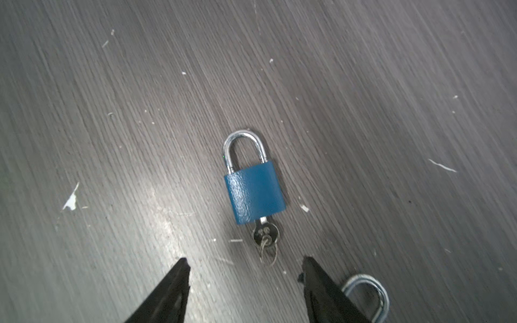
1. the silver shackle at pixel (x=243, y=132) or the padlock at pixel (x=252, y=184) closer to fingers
padlock
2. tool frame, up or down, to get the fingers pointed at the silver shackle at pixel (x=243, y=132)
up
